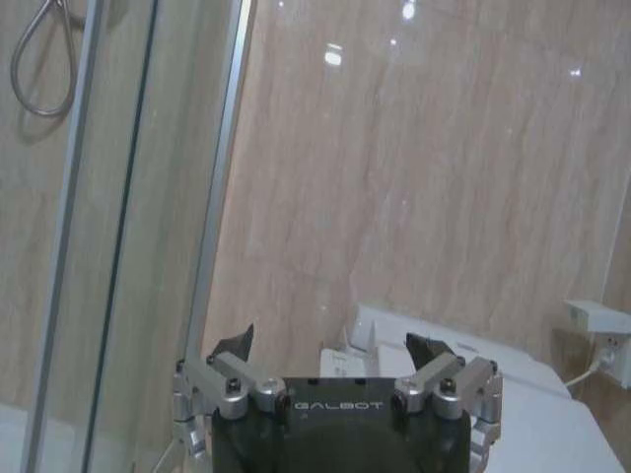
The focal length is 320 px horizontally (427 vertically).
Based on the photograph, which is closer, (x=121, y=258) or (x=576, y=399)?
(x=121, y=258)

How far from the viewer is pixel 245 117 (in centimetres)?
85.6

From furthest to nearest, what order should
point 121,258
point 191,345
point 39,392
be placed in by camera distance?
point 191,345, point 121,258, point 39,392

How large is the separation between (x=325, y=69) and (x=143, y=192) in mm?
537

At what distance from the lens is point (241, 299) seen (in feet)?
2.787

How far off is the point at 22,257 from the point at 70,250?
26.45 inches

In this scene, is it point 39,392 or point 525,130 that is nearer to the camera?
point 39,392

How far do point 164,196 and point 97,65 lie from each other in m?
0.240

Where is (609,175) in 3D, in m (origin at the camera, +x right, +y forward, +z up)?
(0.807, 0.866, 0.133)

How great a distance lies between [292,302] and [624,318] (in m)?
0.803

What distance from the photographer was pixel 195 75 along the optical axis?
2.098 ft

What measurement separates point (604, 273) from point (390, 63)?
737 mm

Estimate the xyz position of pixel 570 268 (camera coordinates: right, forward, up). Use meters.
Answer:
(0.706, 0.876, -0.059)

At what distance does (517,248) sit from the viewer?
0.876m

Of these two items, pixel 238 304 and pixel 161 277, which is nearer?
pixel 161 277

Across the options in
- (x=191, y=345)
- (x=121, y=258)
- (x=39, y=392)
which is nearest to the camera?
(x=39, y=392)

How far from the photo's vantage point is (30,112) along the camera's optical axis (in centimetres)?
85.0

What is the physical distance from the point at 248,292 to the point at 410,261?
0.441 m

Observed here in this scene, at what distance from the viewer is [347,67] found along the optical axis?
2.795 ft

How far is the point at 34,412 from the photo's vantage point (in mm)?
400

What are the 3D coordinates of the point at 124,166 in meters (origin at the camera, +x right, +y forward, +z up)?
(-0.271, 0.449, 0.079)

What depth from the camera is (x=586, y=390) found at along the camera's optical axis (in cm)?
86.8

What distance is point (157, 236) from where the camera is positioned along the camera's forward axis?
24.11 inches
